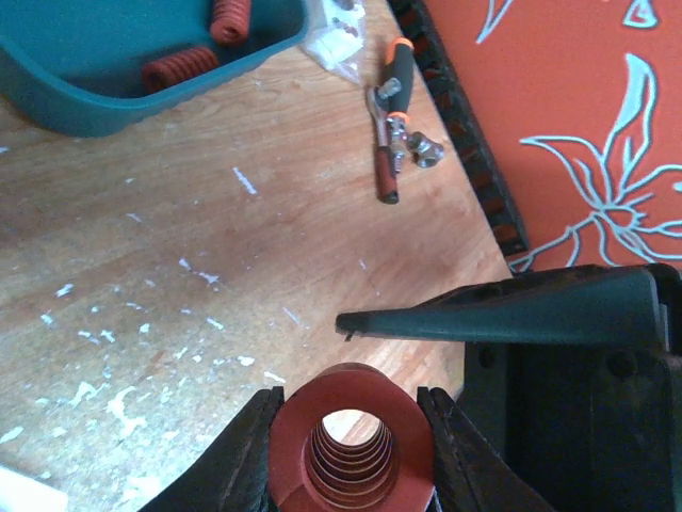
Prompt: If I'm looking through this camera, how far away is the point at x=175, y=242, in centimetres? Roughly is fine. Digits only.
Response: 29

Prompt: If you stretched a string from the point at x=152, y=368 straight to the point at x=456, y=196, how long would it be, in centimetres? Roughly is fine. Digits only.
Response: 46

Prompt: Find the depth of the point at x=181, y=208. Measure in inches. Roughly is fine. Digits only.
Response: 12

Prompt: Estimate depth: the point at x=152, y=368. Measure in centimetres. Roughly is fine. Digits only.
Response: 26

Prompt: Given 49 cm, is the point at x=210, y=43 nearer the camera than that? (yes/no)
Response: yes

